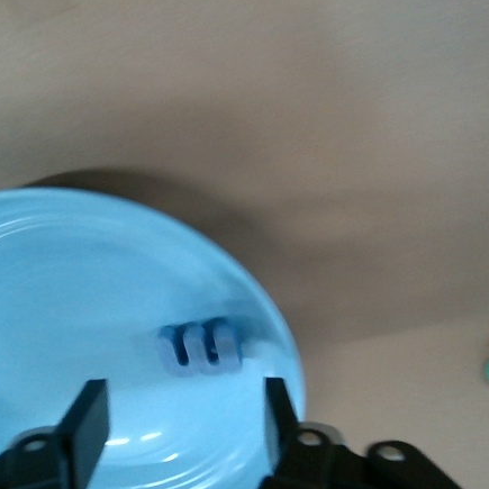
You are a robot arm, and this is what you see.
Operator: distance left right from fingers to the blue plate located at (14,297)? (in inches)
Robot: Left: 3.1 in
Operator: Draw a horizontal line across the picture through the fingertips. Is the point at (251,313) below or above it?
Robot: Above
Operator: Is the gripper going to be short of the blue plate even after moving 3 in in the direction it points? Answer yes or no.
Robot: No
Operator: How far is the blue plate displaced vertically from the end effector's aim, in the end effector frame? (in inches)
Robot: Up: 1.3 in
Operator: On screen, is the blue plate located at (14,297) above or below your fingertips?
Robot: Above
